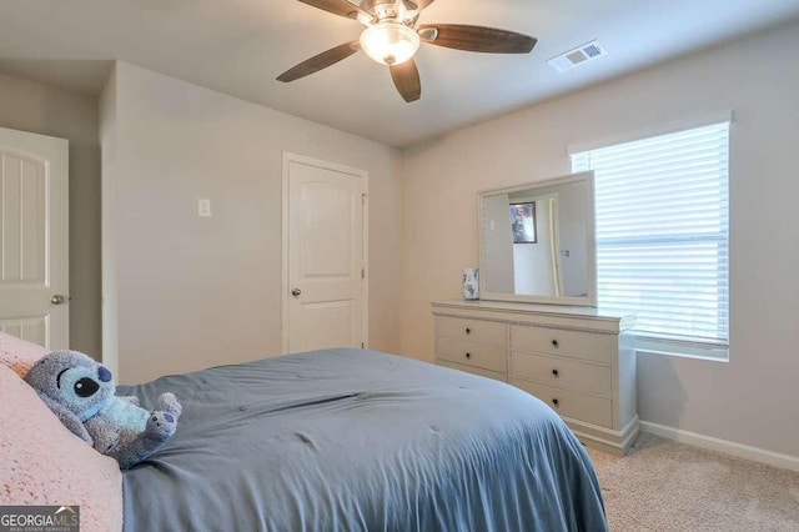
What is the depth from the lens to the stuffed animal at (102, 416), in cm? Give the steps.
Opposite edges: (42, 356), (164, 445)
Real span across the line of sight ≈ 34.2 cm
Apparent span = √((164 − 42)² + (445 − 356)²) = 151 px
Focal length ≈ 370 px
Depth = focal length × real span ÷ apparent span = 370 × 34.2 ÷ 151 = 83.8 cm
